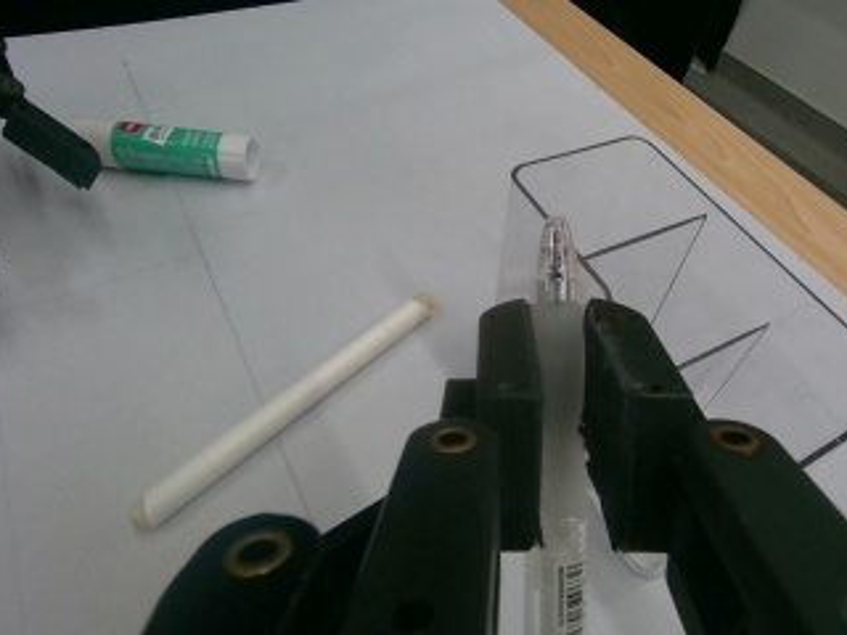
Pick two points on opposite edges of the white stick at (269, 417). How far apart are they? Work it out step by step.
Physical size: about 14.4 cm
Endpoints: (135, 521), (427, 297)
Apparent size = sqrt((427 - 135)^2 + (521 - 297)^2) = 368 px
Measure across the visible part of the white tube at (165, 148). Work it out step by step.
Physical size: about 2.2 cm
Endpoints: (163, 170), (167, 128)
Apparent size = sqrt((167 - 163)^2 + (170 - 128)^2) = 42 px
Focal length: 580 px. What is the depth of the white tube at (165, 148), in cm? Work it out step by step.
Depth = focal length * physical size / apparent size = 580 * 2.2 / 42 = 30.4 cm
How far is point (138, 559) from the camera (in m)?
0.202
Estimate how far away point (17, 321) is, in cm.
25.5
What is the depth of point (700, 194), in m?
0.202
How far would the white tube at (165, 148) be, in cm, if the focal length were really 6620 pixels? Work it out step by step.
Depth = focal length * physical size / apparent size = 6620 * 2.2 / 42 = 346.8 cm
